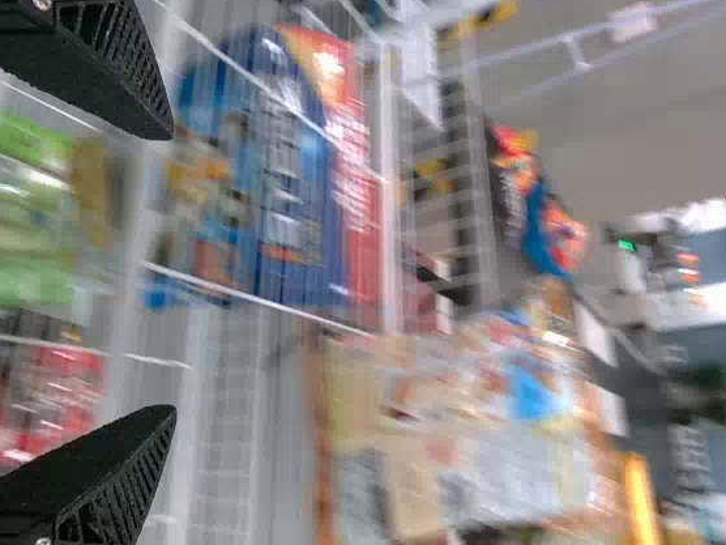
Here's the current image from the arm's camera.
The distance from the camera to the brown-and-cream bag at pixel <453, 431> is 0.314 meters.
Of the two, pixel <556, 175> and pixel <218, 131>, the farther is pixel <556, 175>.
Pixel <504, 113> and pixel <521, 162> are 0.421 meters apart.
Seen from the camera, pixel <504, 113> lies at a depth of 1.836 meters.
Straight-line distance, pixel <238, 229> to the brown-and-cream bag at pixel <453, 431>: 0.250 meters.
The z-distance from the camera to pixel <521, 162> is 1.502 meters.
